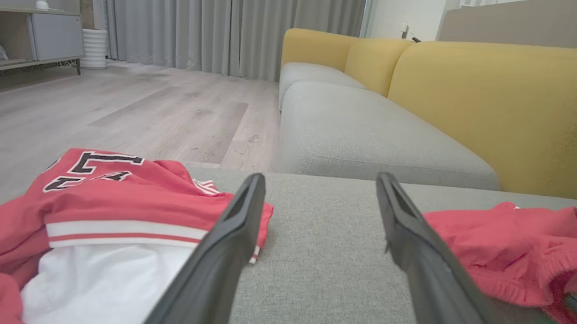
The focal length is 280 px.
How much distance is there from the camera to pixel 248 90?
2.833 meters

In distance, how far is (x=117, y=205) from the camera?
233mm

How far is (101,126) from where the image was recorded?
150.8cm

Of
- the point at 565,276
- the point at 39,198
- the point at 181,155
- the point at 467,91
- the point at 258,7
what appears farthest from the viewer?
the point at 258,7

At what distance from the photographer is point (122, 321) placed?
174 mm

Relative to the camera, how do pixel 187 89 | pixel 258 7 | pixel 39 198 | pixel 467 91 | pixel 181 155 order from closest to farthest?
pixel 39 198, pixel 467 91, pixel 181 155, pixel 187 89, pixel 258 7

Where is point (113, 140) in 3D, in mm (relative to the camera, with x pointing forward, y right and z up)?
(1369, -807, 100)

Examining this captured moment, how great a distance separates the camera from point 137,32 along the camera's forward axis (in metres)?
3.339

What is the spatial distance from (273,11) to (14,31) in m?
2.302

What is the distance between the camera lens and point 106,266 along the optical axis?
21.4cm

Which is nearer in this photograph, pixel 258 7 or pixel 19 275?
pixel 19 275

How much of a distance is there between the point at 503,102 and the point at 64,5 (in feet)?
11.456

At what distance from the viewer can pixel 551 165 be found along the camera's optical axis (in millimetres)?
609

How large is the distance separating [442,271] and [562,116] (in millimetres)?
816

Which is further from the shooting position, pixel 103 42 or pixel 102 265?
pixel 103 42

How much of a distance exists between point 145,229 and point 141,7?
3.823 metres

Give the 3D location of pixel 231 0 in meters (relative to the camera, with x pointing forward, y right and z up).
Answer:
(3.228, -0.642, 1.849)

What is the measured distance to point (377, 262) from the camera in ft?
0.866

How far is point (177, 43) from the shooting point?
340.0 centimetres

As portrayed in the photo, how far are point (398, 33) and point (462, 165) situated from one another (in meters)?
1.958

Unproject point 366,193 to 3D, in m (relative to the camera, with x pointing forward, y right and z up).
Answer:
(0.397, 0.113, -0.046)

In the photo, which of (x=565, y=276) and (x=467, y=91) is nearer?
(x=565, y=276)

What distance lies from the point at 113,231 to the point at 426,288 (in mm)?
230
